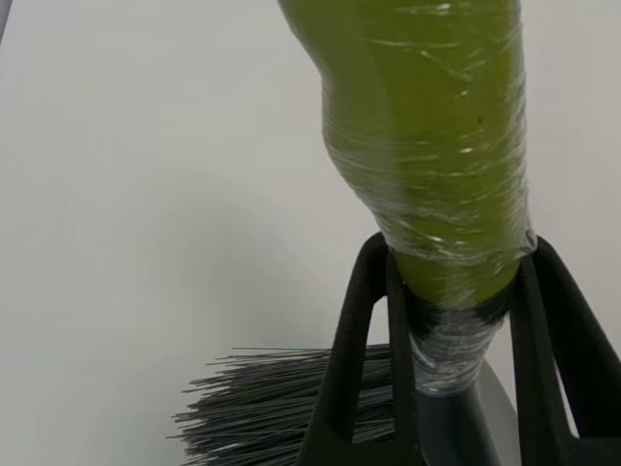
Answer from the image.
Question: Figure out whether point (x=201, y=247) or point (x=462, y=241) is nearer the camera.
Answer: Point (x=462, y=241).

Question: How much distance separates the camera from the lime-green handle at (x=417, y=113)?
Answer: 8.4cm.

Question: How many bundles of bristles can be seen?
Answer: One

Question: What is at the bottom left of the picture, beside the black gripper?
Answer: It is a bundle of dark, stiff bristles.

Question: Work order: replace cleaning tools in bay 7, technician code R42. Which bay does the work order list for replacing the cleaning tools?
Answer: Bay 7

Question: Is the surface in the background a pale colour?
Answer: Yes, it's pale.

